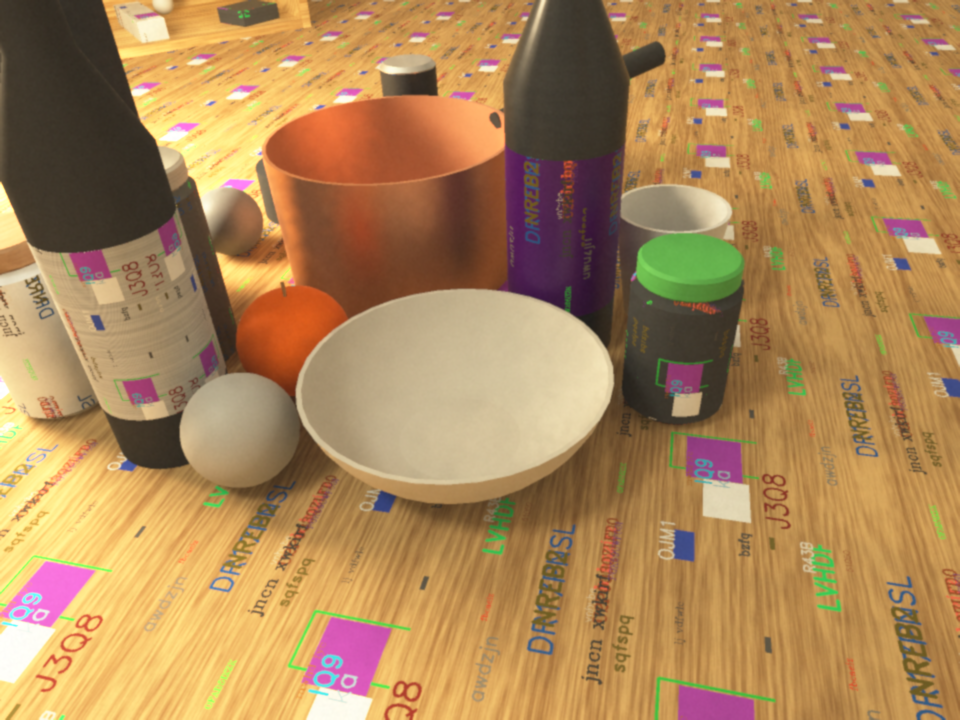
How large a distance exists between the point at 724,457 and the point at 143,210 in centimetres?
35.1

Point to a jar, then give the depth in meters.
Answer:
(681,327), 0.422 meters

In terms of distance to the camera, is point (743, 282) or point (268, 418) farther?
point (743, 282)

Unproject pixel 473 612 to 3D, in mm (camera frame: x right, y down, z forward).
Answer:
(-3, 125, 368)

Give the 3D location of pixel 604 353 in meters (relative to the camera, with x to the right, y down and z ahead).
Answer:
(0.074, -0.004, 0.442)

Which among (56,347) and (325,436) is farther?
(56,347)

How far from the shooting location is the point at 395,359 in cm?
50.1

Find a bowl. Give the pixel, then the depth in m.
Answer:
(455,393), 0.499 m

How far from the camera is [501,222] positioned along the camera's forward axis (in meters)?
0.584

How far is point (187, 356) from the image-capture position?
1.407 ft

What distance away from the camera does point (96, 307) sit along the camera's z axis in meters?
0.390

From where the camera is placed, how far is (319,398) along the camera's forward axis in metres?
0.445

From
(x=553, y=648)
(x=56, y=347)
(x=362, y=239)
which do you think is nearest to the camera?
(x=553, y=648)

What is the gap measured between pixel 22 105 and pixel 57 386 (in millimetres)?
206

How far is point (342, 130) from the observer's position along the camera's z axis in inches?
26.36

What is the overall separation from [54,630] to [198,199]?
10.59 inches

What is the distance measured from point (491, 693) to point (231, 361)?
0.322m

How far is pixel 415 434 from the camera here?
1.539 feet

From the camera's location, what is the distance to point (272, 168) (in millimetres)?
546
